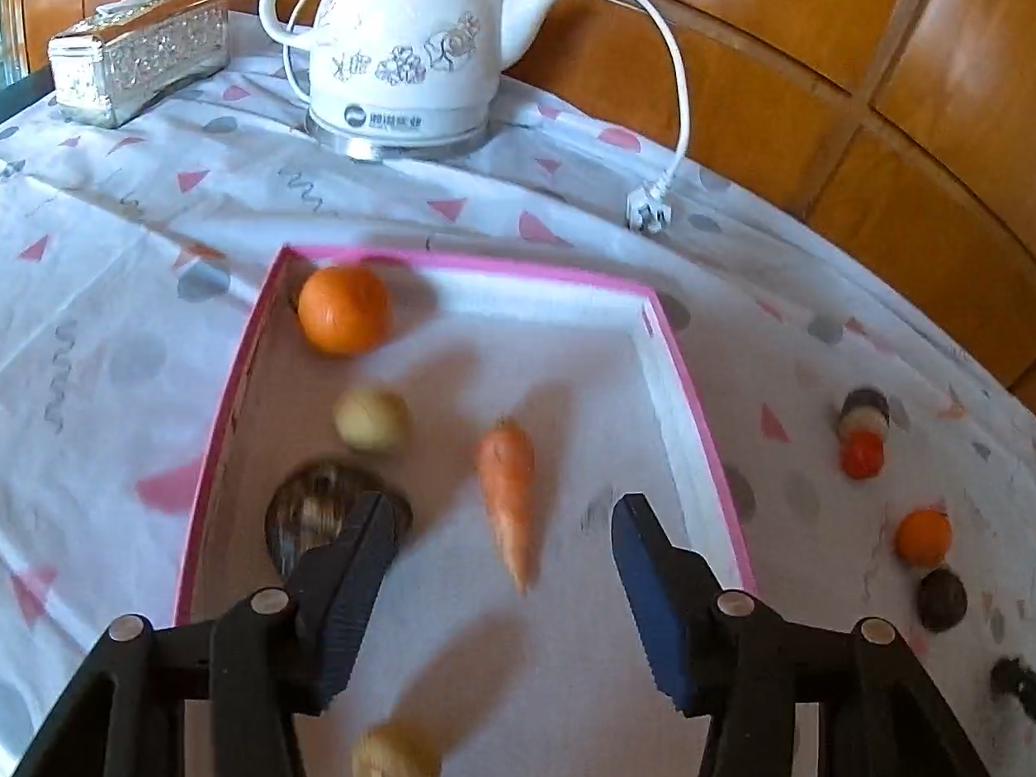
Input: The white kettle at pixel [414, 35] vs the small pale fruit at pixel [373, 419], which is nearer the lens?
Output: The small pale fruit, by the look of it.
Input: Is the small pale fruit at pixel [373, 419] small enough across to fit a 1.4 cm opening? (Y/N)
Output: N
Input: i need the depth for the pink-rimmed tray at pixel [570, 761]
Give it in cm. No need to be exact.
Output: 13 cm.
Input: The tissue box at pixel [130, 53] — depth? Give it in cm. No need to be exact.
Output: I'd say 29 cm.
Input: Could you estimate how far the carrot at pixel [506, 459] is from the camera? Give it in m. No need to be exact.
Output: Depth: 0.18 m.
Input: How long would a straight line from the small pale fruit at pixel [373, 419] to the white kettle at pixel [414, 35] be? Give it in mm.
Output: Around 249 mm, point to point.
